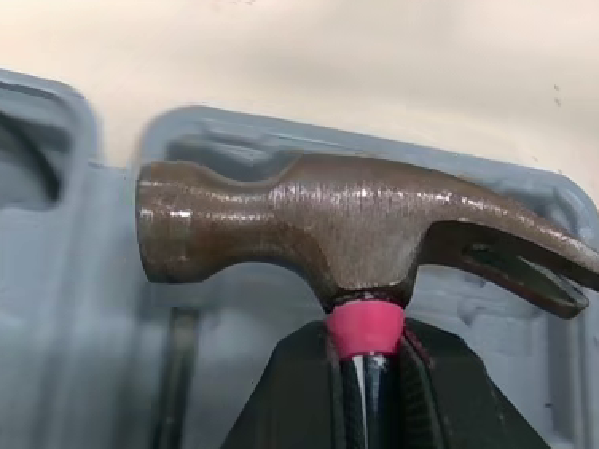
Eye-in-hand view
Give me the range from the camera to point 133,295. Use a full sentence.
Point 133,295 sits 13.7 centimeters from the camera.
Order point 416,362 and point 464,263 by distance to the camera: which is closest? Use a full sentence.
For point 416,362 versus point 464,263, closer to the camera is point 416,362.
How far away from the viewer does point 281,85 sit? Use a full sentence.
The z-distance from the camera to point 281,85 is 18.6 centimeters.
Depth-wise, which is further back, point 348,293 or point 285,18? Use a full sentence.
Between point 348,293 and point 285,18, the object deeper in the scene is point 285,18.
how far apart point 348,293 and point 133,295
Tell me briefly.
Straight-line distance, point 348,293 to point 133,295: 6.2 centimeters.
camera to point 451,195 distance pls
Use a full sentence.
Point 451,195 appears at a camera distance of 10.0 centimeters.
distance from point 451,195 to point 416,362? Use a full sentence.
The distance of point 451,195 from point 416,362 is about 3.1 centimeters.
